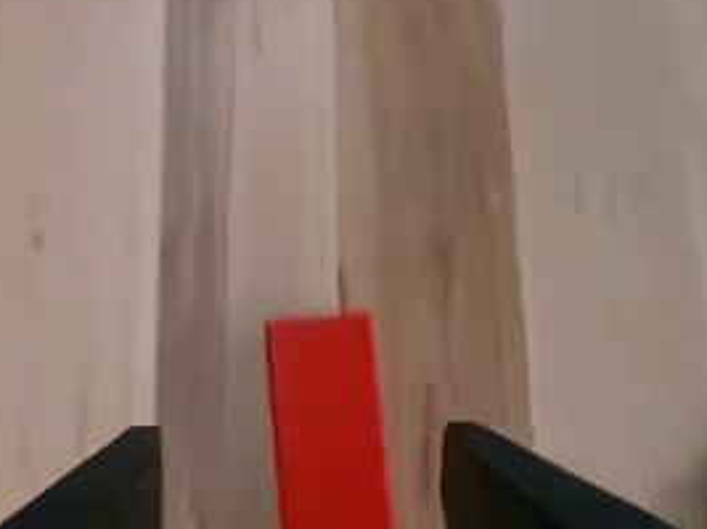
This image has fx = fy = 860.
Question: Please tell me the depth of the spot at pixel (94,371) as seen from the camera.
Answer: It's roughly 0.200 meters from the lens.

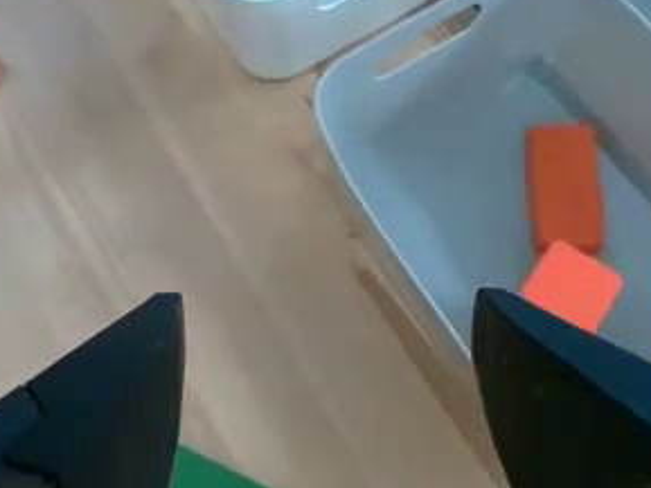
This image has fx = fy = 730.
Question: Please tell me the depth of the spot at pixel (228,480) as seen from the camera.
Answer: It's roughly 0.309 meters from the lens.

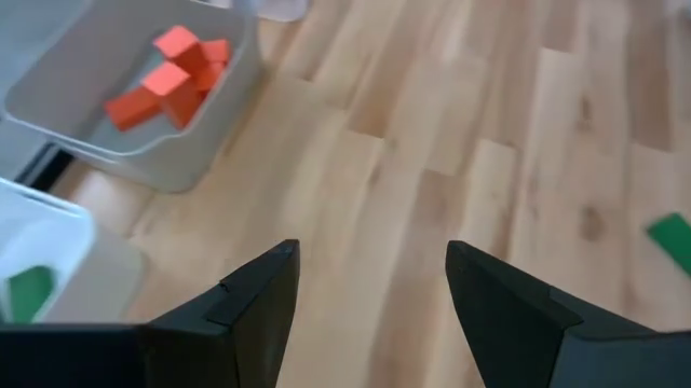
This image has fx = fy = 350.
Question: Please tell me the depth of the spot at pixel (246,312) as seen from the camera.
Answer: It's roughly 0.062 meters from the lens.

